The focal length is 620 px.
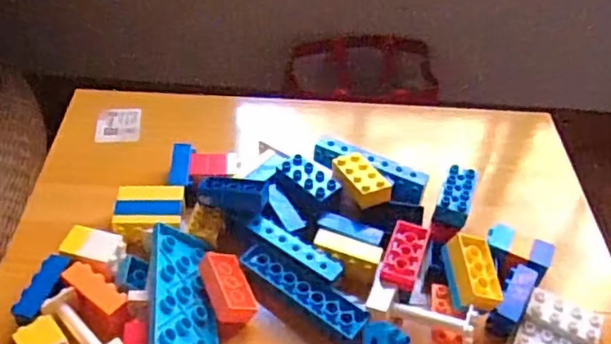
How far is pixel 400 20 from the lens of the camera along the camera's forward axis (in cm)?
125.8

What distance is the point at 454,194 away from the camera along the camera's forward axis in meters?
0.606

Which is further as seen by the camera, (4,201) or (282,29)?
(282,29)

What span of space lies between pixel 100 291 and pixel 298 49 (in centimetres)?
85.1

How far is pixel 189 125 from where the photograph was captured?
2.485ft

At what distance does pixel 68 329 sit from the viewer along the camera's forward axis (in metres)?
0.516

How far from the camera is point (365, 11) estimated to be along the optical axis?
1263mm

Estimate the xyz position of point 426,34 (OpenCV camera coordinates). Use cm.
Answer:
(24.6, -27.9, 126.4)

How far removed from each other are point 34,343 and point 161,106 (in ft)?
1.193

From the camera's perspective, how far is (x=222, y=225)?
0.601 meters

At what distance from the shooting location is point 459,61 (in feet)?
4.174

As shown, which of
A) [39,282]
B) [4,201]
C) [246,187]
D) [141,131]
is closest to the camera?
[39,282]

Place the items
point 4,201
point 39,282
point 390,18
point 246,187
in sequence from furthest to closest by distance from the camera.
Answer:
point 390,18
point 4,201
point 246,187
point 39,282

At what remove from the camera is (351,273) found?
0.573m

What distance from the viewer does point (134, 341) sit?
50.4 centimetres

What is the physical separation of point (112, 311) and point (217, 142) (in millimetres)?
257

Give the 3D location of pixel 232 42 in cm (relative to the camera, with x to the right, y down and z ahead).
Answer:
(-15.1, -26.7, 127.5)

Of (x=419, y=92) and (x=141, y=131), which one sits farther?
(x=419, y=92)

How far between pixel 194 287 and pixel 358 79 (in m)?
0.825

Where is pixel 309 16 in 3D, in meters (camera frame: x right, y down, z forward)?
(0.008, -0.318, 1.271)

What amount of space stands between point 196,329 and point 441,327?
210 millimetres

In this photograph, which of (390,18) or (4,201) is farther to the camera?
(390,18)

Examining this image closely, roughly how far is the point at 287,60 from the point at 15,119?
1.789ft
